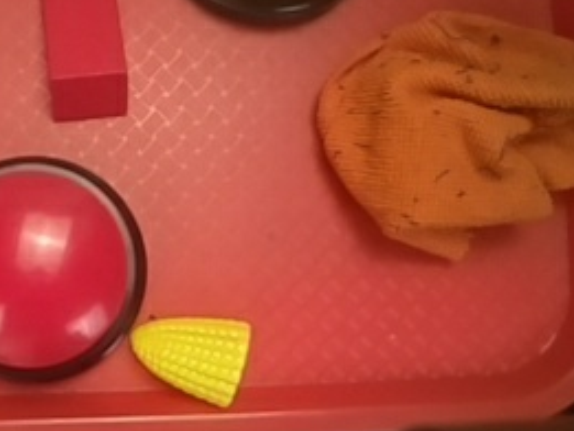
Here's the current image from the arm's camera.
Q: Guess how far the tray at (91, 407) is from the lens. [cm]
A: 26.7
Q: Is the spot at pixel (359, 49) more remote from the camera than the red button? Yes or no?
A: yes
